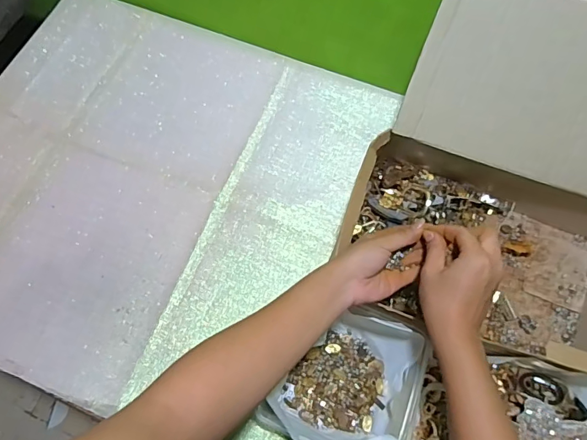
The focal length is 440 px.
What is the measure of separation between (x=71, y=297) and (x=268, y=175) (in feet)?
1.059

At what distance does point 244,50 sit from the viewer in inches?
29.26

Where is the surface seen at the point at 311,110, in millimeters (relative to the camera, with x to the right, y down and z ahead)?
(25, -172, 703)

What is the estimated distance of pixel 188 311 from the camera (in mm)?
572

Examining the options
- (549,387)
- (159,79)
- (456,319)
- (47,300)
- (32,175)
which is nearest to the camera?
(456,319)

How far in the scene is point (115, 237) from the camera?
0.607 meters

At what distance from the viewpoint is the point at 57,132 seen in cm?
66.7

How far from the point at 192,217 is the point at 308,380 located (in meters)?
0.272

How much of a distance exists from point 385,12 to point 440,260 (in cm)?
34.7

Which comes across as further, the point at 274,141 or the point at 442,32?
the point at 274,141

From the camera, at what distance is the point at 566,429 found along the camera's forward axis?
499 millimetres

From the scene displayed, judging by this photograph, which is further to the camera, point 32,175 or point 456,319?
point 32,175

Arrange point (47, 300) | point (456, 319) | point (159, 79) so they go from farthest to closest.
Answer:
point (159, 79)
point (47, 300)
point (456, 319)

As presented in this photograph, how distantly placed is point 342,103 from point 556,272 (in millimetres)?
385

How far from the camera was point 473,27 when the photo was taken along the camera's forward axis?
1.702 feet

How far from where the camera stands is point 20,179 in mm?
635

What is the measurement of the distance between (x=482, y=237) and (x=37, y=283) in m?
0.553

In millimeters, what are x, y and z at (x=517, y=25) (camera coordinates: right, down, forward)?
(244, -215, 509)

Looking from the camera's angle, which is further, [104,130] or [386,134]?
[104,130]

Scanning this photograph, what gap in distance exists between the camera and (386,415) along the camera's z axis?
0.519 meters

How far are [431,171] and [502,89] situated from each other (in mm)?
134

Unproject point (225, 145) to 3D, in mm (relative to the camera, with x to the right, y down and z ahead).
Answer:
(-107, -114, 672)

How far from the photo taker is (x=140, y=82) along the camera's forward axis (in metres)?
0.705
